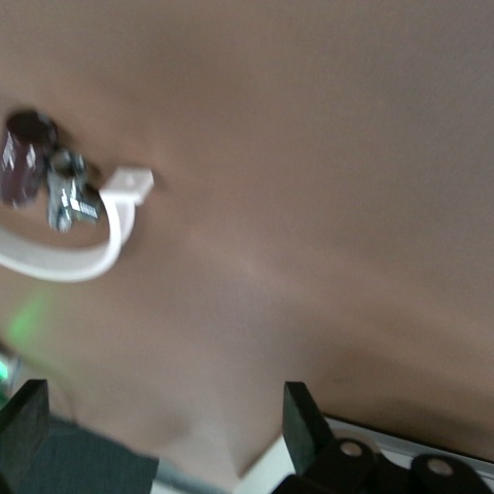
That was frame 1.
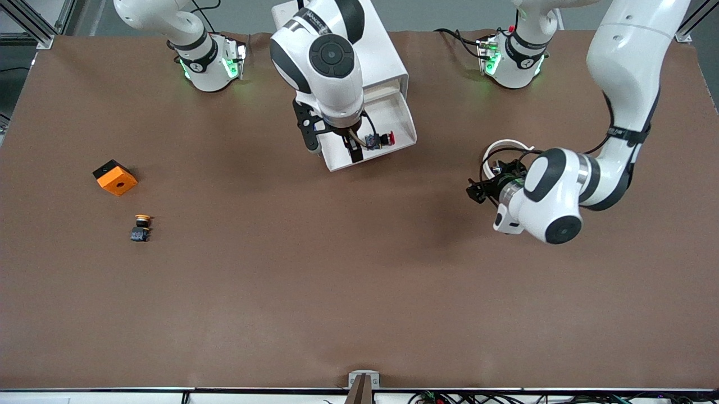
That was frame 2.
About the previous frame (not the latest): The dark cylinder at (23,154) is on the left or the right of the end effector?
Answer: left
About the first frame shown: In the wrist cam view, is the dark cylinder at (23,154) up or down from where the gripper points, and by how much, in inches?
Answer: 4.4 up
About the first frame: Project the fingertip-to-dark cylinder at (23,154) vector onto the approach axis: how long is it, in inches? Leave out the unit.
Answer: 2.9
